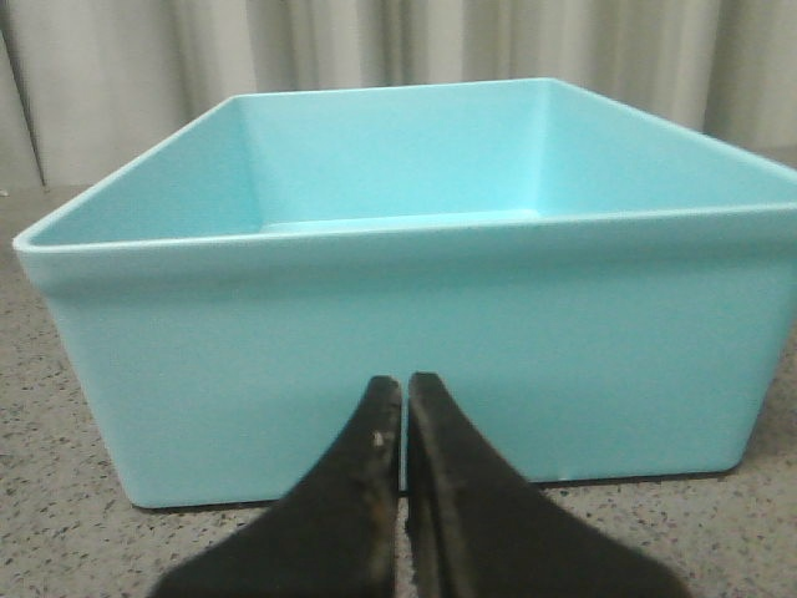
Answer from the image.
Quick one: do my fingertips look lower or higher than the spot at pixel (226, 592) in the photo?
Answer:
The fingertips are higher in the photo.
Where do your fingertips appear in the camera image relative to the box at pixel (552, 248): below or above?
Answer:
The fingertips appear below the box at pixel (552, 248) in the camera image.
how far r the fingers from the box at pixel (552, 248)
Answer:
The Euclidean distance from the gripper fingertips to the box at pixel (552, 248) is 3.3 in.
